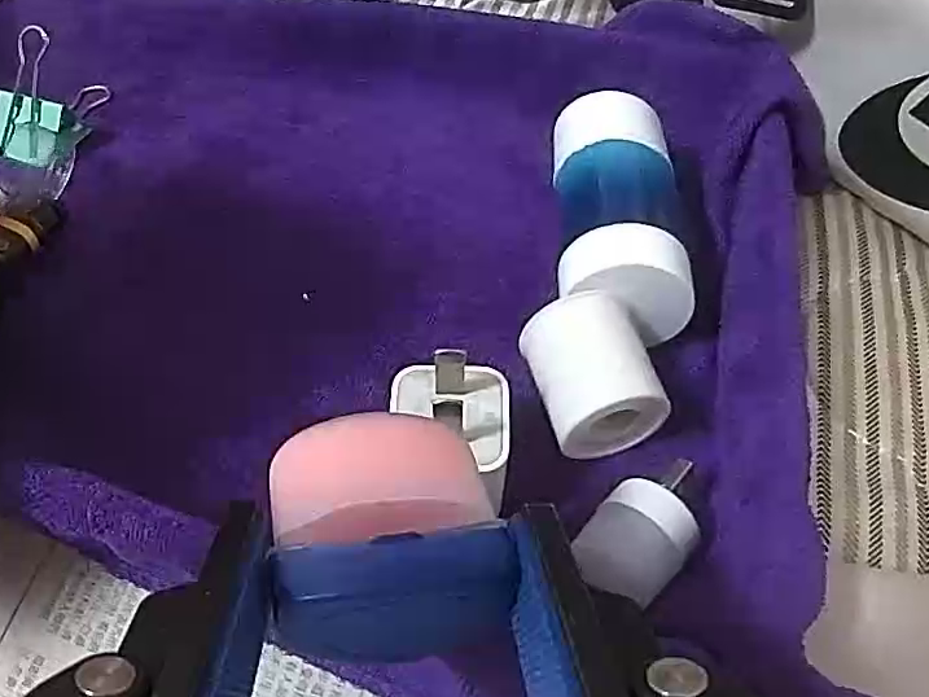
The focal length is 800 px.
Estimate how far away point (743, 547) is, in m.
0.148
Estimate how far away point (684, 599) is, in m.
0.151
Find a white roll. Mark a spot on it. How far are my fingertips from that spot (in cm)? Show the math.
Where the fingertips would meet: at (397, 544), depth ≈ 12.9 cm
White roll: at (586, 358), depth ≈ 18.0 cm
Ahead = object depth − fingertip depth = 18.0 − 12.9 = 5.1 cm
Right of the fingertips ≈ 4.4 cm
Down from the fingertips ≈ -2.9 cm
Straight-line distance = √(ahead² + right² + down²) = √(5.1² + 4.4² + (-2.9)²) = 7.3 cm
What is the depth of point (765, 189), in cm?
21.2
